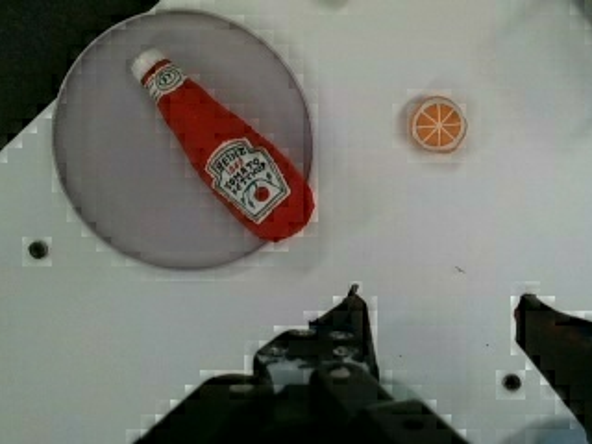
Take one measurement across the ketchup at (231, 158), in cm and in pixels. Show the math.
Physical size ≈ 21.3 cm
Endpoints: (135, 62), (302, 228)
Size in the image = √((302 - 135)² + (228 - 62)²) = 235 px
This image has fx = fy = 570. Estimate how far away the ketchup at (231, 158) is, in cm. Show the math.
Depth = focal length · physical size / size in the image = 570 · 21.3 / 235 = 51.7 cm
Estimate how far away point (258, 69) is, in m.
0.536
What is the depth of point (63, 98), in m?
0.519
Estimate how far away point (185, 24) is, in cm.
53.0
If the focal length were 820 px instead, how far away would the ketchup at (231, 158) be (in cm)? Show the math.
Depth = focal length · physical size / size in the image = 820 · 21.3 / 235 = 74.3 cm
